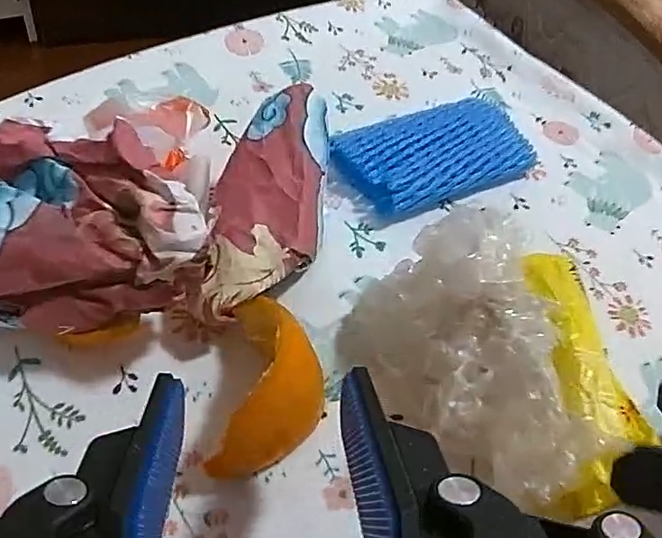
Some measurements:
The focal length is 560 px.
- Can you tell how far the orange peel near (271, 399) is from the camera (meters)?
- Approximately 0.143 m.
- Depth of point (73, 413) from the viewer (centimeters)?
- Approximately 15.9 cm.
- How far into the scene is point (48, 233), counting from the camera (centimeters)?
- Approximately 14.0 cm.
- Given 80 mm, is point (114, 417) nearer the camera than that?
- No.
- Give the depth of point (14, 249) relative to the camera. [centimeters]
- Approximately 13.7 cm.
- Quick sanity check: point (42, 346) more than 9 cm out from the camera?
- Yes.
